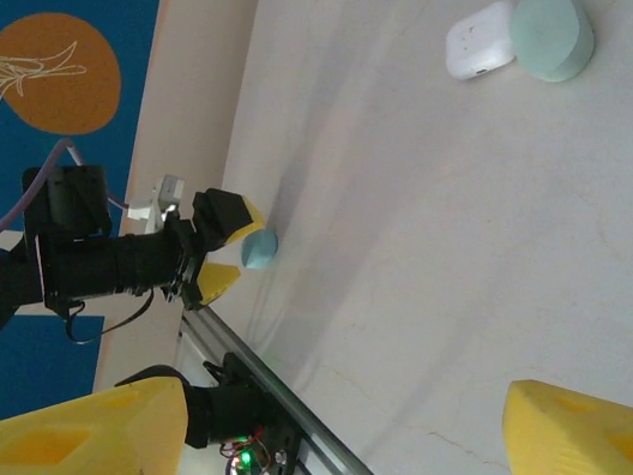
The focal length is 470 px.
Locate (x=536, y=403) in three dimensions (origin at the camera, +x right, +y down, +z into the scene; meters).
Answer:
(0.037, 0.028, 0.078)

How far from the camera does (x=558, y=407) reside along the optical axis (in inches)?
2.95

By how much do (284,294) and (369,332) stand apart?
0.518 feet

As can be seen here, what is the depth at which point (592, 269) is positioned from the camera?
258 millimetres

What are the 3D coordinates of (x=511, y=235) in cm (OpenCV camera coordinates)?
(12.9, -0.1, 30.5)

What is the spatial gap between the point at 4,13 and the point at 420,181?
23.32 inches

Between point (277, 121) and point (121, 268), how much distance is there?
27.8cm

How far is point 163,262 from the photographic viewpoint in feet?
1.54

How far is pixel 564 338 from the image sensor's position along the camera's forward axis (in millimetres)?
268

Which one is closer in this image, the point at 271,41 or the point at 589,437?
the point at 589,437

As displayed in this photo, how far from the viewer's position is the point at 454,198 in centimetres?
34.9

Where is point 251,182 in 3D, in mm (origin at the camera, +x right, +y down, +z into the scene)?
(-90, -76, 661)

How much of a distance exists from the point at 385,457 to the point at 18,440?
1.172 feet

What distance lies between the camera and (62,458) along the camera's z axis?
70 millimetres

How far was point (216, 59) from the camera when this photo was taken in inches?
30.07

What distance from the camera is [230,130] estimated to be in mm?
805

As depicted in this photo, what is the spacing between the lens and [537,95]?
29.9 cm

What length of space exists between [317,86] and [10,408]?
2.153 feet

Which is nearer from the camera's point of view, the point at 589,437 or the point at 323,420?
the point at 589,437

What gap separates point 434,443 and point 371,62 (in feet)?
1.13

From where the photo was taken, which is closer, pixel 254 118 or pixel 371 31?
pixel 371 31

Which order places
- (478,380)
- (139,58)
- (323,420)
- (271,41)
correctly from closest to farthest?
1. (478,380)
2. (323,420)
3. (271,41)
4. (139,58)

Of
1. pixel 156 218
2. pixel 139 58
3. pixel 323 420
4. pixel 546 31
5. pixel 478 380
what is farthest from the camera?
pixel 139 58
